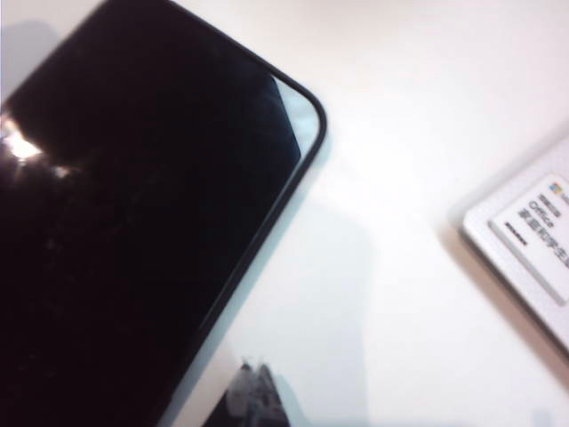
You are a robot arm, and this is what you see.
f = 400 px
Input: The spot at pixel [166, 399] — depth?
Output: approx. 4.0 inches
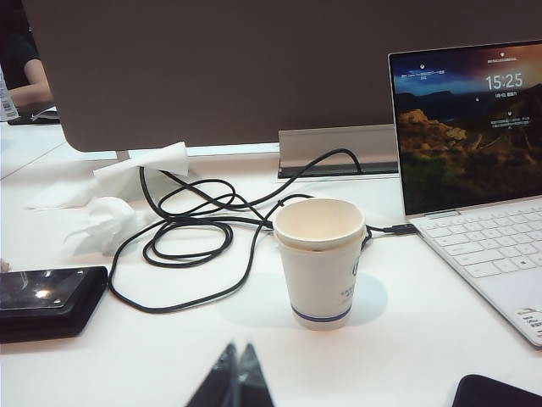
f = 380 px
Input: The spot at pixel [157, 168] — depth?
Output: approx. 22.4 inches
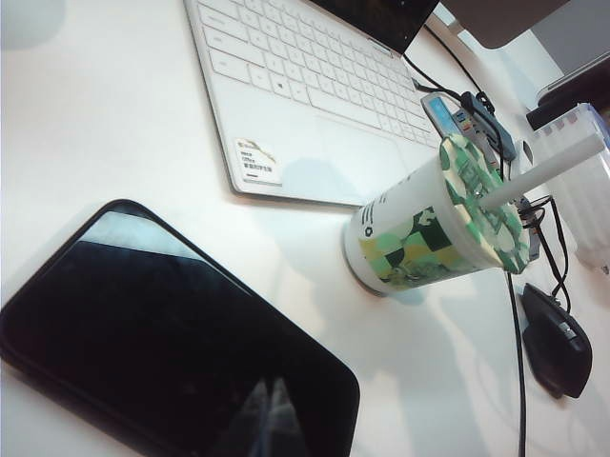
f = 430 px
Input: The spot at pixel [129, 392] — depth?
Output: approx. 6.3 inches
